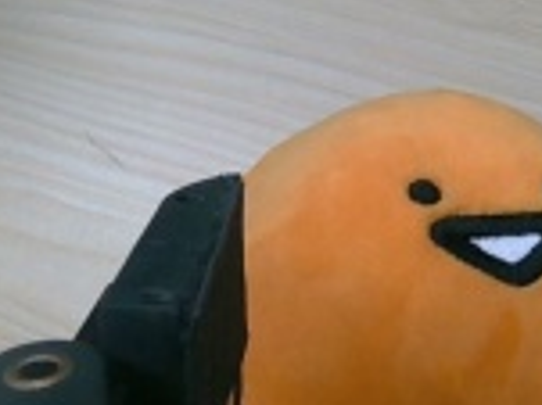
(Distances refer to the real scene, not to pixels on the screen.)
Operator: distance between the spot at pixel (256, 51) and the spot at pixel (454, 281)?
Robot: 20.6 cm
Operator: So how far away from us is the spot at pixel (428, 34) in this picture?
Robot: 32.3 cm
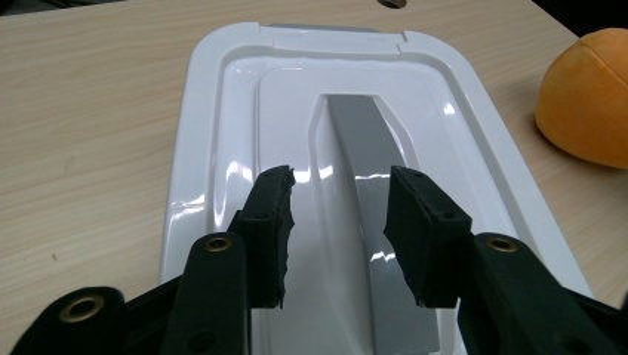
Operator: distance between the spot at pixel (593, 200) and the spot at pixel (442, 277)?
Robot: 36.5 cm
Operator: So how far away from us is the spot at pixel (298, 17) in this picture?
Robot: 42.0 cm
